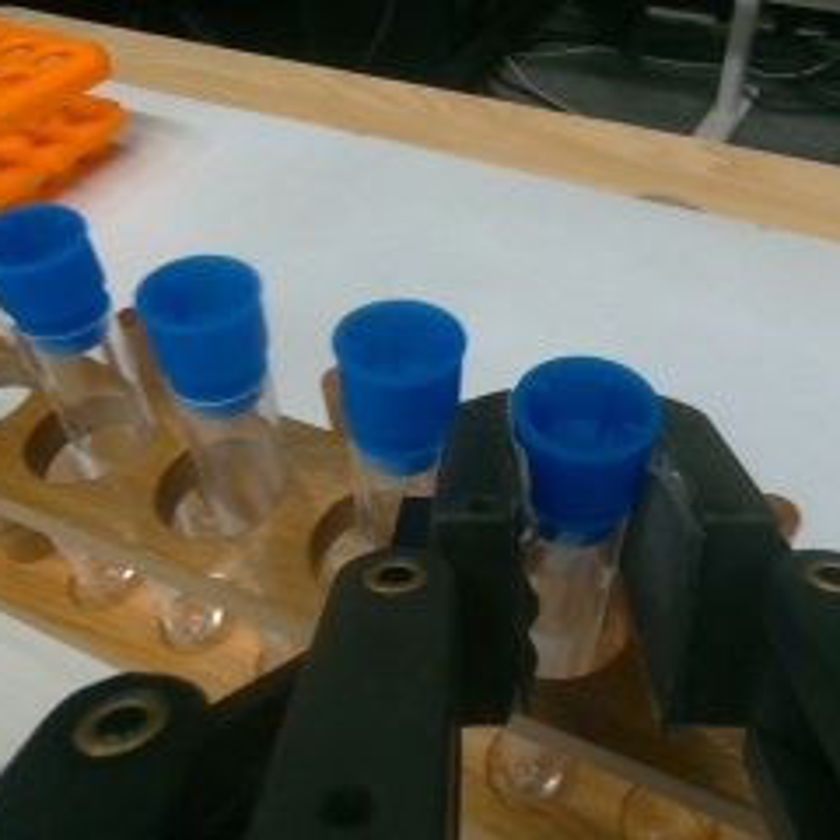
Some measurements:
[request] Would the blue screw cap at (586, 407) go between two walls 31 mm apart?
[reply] yep
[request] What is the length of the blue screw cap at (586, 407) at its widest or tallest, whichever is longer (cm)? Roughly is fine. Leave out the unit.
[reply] 2
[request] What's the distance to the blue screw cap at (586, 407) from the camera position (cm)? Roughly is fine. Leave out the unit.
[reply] 9
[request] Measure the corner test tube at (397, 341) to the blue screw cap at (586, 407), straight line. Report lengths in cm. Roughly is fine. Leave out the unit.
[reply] 2
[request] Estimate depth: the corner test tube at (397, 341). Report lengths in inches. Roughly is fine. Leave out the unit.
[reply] 3
